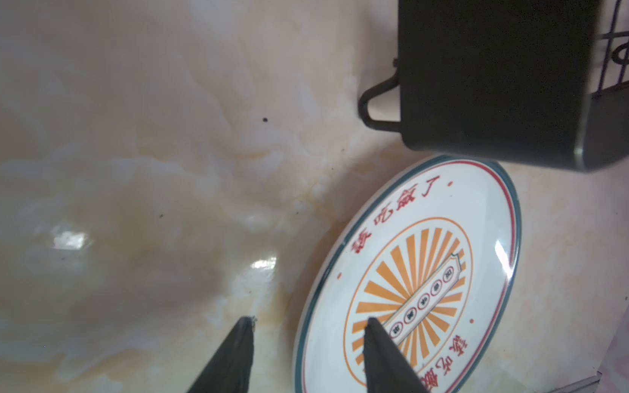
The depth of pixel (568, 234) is 280 mm.
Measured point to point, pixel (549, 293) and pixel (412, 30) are 354 mm apart.
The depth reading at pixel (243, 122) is 94 mm.
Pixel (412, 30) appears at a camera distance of 80 mm.
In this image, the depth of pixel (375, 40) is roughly 110 mm.
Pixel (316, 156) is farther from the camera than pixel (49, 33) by 47 mm.
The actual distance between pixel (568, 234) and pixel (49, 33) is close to 412 mm.
